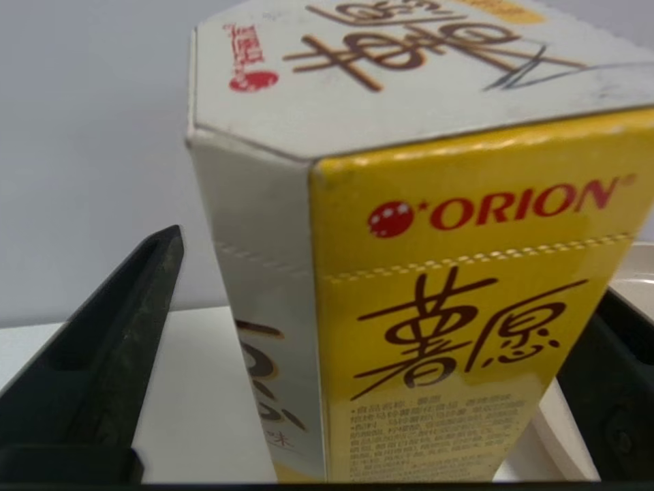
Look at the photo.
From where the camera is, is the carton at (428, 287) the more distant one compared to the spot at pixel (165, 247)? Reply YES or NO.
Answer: NO
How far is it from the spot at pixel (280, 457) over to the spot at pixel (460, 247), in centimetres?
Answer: 7 centimeters
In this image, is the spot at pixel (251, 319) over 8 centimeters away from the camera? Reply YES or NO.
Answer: NO
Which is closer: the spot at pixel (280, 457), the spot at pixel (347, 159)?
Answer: the spot at pixel (347, 159)
